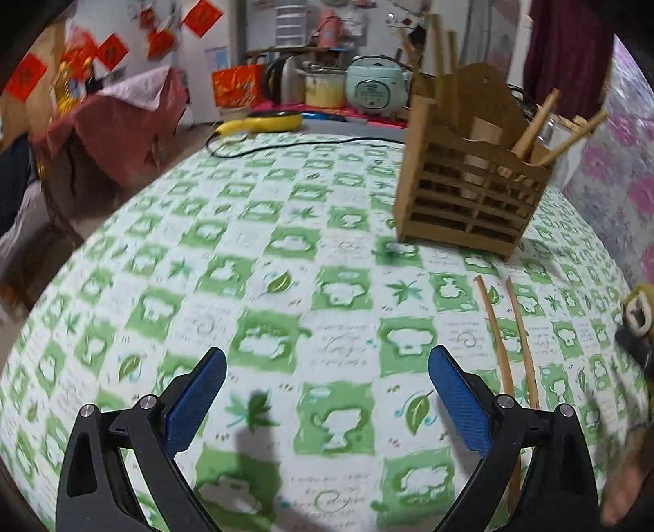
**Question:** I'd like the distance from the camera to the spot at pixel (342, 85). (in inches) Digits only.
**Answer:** 27.6

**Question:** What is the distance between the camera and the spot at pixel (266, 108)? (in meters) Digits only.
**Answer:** 0.783

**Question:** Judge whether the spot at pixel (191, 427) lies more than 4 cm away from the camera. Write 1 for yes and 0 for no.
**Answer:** 1

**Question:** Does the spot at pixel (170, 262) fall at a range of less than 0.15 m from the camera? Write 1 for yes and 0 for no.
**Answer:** 0

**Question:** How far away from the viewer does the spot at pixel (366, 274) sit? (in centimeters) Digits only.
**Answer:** 20.1

